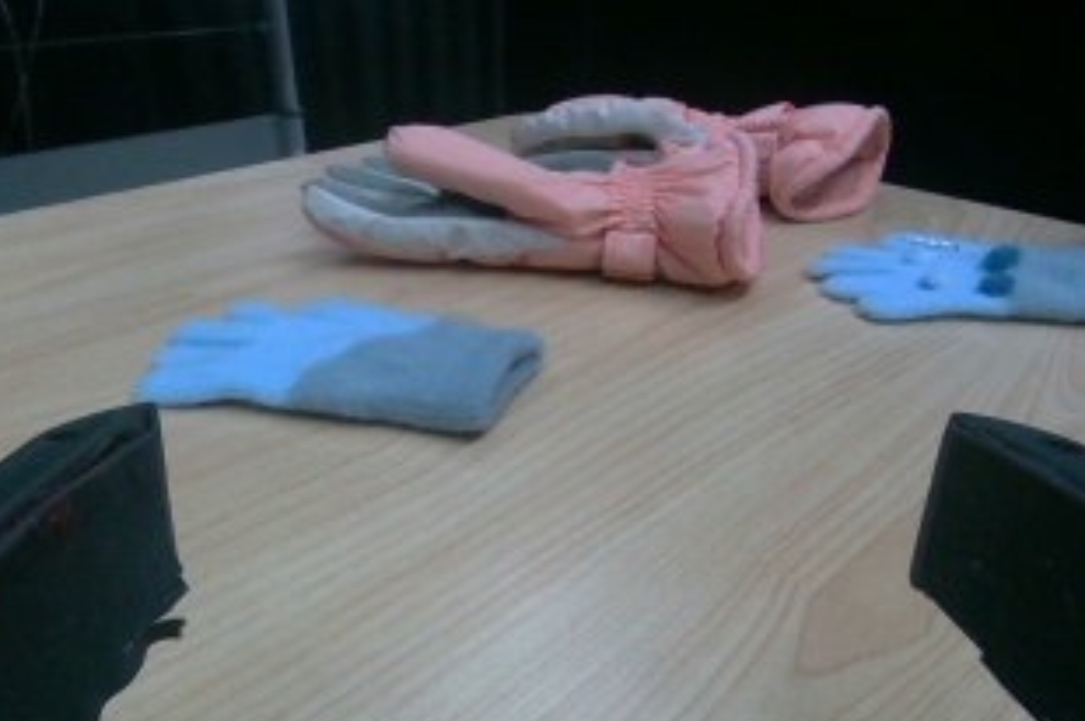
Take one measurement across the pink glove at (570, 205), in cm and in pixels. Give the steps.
Real size: about 19.7 cm
Edge pixels: (302, 200), (757, 210)
Size in the image = sqrt((757 - 302)^2 + (210 - 200)^2) = 455 px
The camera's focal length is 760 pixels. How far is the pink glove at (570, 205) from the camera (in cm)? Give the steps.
Distance = focal length * real size / size in the image = 760 * 19.7 / 455 = 32.9 cm
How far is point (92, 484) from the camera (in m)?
0.07
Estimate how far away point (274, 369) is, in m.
0.26
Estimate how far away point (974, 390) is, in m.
0.26
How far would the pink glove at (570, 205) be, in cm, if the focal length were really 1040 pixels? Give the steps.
Distance = focal length * real size / size in the image = 1040 * 19.7 / 455 = 45.0 cm
